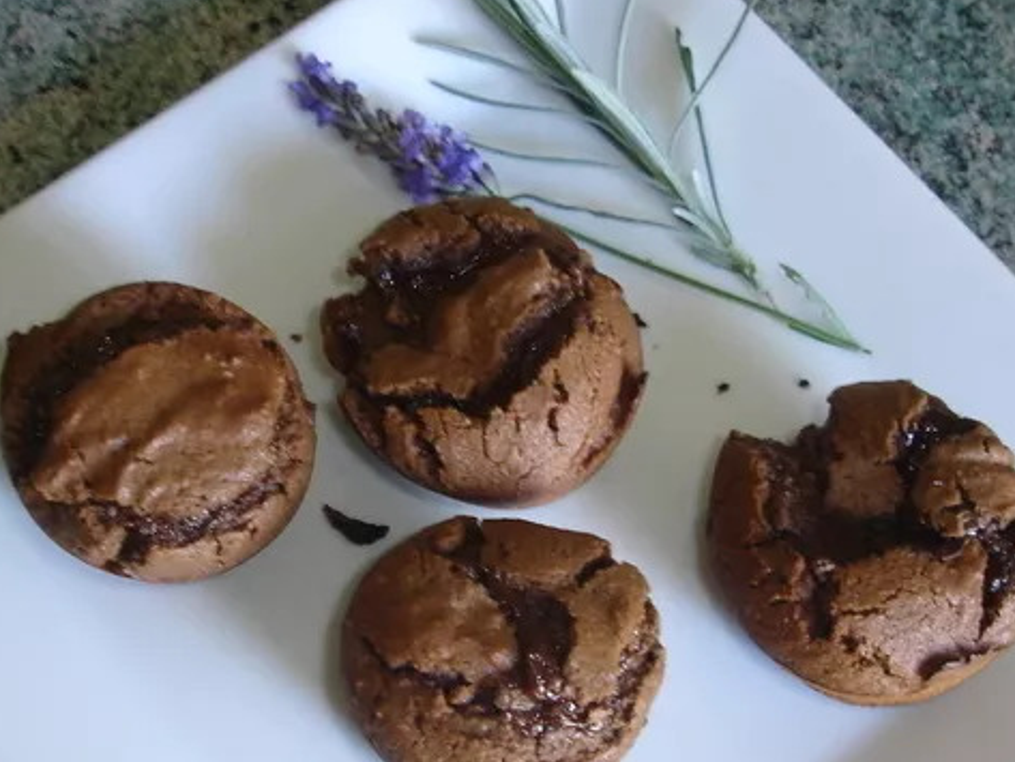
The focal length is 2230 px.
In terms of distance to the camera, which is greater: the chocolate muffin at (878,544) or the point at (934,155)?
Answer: the point at (934,155)
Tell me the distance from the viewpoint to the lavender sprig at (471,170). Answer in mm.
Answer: 468 millimeters
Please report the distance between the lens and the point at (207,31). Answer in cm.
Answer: 49 centimeters
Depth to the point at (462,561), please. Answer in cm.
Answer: 44 centimeters
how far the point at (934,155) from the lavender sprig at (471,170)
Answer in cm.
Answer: 12 centimeters
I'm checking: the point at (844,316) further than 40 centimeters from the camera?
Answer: yes
